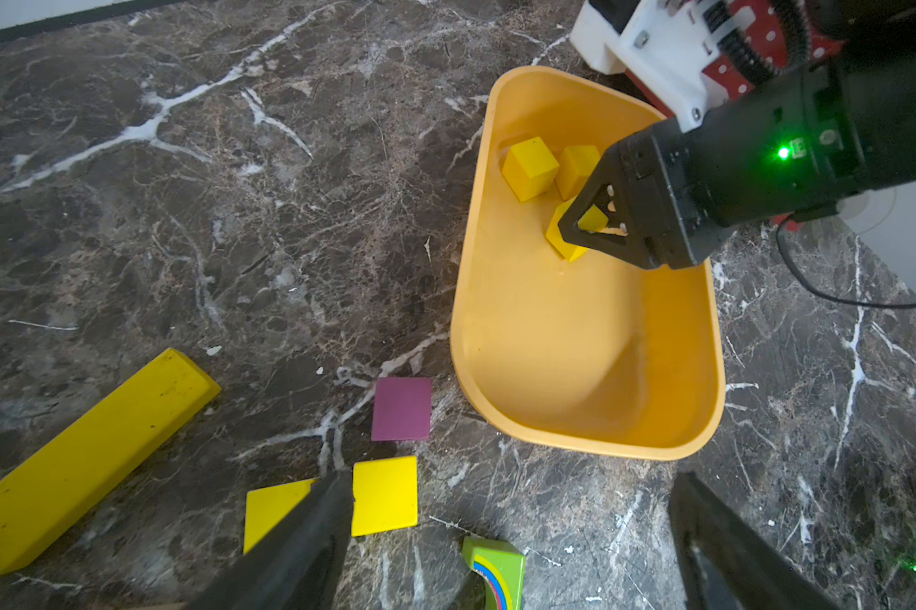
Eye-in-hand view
To push the yellow cube @ x=531, y=164 closer to the yellow bar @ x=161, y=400, which way in the camera image should the gripper shove it, left or right? Answer in JSON. Answer: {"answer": "left"}
Relative to the yellow cube @ x=531, y=164, does the yellow bar belong to the background or the foreground of the shot? Answer in JSON. Answer: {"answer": "the foreground"}
Which has fewer pixel columns between it and the image's left edge: the yellow cube @ x=531, y=164 or the yellow bar? Answer in JSON. Answer: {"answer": "the yellow bar"}
